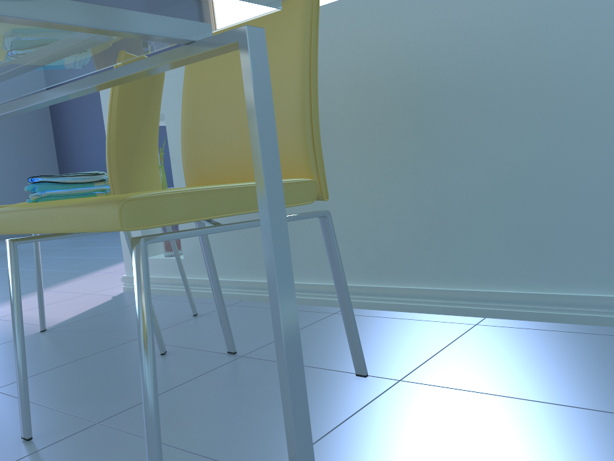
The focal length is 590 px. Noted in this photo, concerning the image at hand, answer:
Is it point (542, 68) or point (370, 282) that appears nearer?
point (542, 68)

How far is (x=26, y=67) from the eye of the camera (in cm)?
85

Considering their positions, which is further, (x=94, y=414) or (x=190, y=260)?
(x=190, y=260)

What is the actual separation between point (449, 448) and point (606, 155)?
71cm

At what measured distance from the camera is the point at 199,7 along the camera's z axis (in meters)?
0.65

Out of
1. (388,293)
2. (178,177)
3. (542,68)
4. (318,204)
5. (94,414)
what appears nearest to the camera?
(94,414)

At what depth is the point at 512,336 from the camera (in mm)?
1203

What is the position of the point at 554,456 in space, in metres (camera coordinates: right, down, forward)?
(0.31, 0.28, 0.73)

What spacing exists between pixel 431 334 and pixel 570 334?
0.28 metres

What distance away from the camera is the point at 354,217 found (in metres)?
1.55

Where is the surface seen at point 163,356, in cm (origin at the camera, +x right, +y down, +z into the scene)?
(-33, 29, 135)

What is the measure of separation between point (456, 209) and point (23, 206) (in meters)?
0.92

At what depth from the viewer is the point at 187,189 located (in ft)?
2.51

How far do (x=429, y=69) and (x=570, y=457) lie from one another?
2.99 feet

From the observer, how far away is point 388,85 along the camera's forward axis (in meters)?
1.43

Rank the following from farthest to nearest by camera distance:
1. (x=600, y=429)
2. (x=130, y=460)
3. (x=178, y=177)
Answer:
(x=178, y=177) > (x=130, y=460) > (x=600, y=429)

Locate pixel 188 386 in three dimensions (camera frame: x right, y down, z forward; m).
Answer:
(-0.23, 0.30, 1.13)

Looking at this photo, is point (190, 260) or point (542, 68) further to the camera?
point (190, 260)

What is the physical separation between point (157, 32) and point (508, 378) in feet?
2.53

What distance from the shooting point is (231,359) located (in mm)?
1262

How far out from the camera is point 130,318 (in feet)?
5.78

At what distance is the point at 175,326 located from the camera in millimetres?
1604

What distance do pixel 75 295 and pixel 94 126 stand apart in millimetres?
4096
